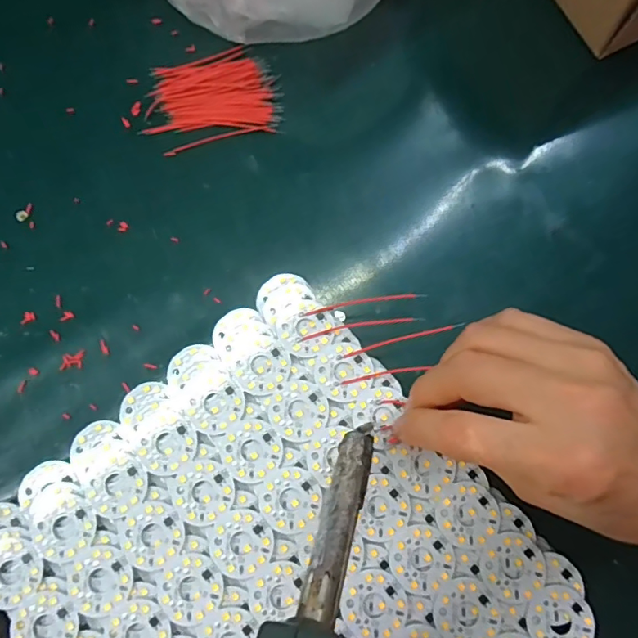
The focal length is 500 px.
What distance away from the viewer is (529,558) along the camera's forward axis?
24.3 cm

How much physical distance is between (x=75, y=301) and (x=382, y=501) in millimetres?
201

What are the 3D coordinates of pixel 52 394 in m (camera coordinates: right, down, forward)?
(-0.145, 0.041, 0.274)

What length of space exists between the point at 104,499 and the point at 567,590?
22.9 centimetres

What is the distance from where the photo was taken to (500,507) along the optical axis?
24.9cm

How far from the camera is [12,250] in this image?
29.2cm

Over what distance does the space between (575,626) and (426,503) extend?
8.6 centimetres

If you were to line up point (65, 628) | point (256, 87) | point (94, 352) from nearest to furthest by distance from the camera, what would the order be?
point (65, 628) < point (94, 352) < point (256, 87)

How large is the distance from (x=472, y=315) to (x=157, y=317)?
17.9 cm

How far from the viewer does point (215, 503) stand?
0.818 feet

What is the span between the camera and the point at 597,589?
0.825 feet

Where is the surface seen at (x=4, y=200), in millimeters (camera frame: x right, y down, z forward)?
(-187, -70, 299)

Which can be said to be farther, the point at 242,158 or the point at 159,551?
the point at 242,158

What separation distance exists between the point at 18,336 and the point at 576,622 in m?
0.321

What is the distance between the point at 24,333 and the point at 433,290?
0.233 metres

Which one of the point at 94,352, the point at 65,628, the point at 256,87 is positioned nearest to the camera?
the point at 65,628

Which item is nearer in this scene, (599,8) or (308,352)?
(308,352)

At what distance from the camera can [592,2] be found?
29.9 cm

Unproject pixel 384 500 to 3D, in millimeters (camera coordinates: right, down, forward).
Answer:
(33, 90, 250)

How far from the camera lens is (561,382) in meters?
0.194

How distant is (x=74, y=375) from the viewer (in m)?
0.278

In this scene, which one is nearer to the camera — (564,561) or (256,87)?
(564,561)

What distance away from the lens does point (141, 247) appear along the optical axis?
0.963ft
